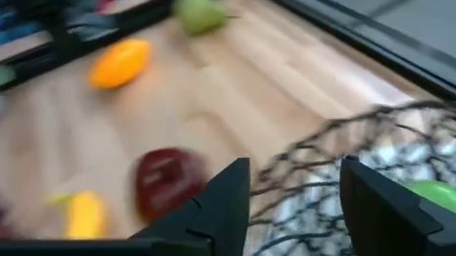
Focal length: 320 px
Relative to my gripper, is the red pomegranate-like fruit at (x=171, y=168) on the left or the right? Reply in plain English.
Relative to the gripper, the red pomegranate-like fruit at (x=171, y=168) is on the left.
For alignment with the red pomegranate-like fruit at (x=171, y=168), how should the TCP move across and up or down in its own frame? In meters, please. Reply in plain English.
To center the red pomegranate-like fruit at (x=171, y=168) on the tool axis, the gripper moves 0.097 m left and 0.077 m down.
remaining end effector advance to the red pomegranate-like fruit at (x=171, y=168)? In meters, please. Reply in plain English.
Only counting the approach direction, the red pomegranate-like fruit at (x=171, y=168) is forward of the fingertip plane by 0.141 m.
